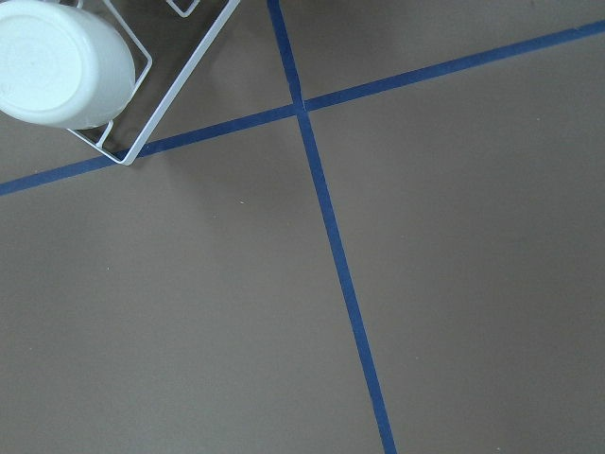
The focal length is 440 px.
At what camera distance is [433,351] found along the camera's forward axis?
37.6 cm

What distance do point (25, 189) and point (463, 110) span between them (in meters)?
0.381

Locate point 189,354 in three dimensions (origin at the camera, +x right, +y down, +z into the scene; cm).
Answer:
(-9.8, 10.9, 38.2)

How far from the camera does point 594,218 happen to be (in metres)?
0.366

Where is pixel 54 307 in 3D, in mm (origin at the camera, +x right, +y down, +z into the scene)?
(-217, 69, 383)

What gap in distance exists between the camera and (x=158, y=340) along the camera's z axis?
0.382 m

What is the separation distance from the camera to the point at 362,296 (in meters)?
0.375

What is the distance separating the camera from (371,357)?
1.238 ft

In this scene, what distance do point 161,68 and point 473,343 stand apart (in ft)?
1.156

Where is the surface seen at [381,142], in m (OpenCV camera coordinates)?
(0.066, -0.073, 0.369)

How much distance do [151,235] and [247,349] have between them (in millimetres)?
129

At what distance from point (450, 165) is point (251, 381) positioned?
0.822 feet

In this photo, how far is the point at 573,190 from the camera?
36.6 centimetres

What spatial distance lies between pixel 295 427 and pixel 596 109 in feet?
1.215

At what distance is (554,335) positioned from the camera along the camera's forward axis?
1.220ft

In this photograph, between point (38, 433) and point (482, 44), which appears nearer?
point (482, 44)

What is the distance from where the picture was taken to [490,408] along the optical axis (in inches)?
14.81

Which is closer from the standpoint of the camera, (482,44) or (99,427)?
(482,44)

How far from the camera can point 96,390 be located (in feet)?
1.265

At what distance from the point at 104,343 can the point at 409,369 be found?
266 millimetres
